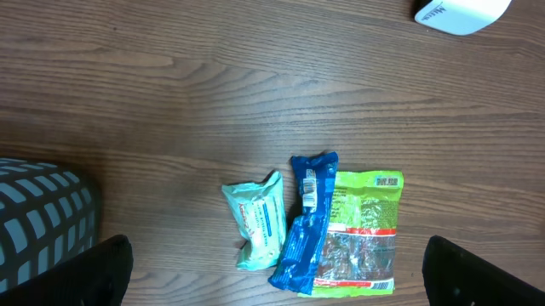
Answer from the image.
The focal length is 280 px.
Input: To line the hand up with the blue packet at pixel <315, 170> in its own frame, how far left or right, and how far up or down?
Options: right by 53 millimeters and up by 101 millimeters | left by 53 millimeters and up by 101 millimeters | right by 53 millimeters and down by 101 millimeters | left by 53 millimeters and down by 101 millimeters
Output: right by 53 millimeters and down by 101 millimeters
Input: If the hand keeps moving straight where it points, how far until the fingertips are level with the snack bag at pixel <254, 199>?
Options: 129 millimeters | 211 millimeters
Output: 211 millimeters
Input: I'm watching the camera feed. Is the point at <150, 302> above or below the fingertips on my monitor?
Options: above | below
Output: below
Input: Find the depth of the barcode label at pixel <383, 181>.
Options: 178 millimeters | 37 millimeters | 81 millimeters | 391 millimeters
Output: 391 millimeters
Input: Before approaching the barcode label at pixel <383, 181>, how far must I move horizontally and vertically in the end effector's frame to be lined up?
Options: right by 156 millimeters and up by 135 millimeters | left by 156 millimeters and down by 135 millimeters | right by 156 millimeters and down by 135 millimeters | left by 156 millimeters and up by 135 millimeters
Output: right by 156 millimeters and down by 135 millimeters
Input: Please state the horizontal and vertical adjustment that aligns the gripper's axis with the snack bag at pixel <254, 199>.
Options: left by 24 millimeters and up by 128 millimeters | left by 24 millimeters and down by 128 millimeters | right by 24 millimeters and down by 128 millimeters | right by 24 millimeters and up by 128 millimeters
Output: left by 24 millimeters and down by 128 millimeters
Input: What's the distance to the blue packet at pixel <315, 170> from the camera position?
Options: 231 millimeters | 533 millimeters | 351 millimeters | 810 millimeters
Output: 351 millimeters
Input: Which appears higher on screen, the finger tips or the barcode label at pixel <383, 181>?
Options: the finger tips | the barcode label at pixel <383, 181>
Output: the barcode label at pixel <383, 181>
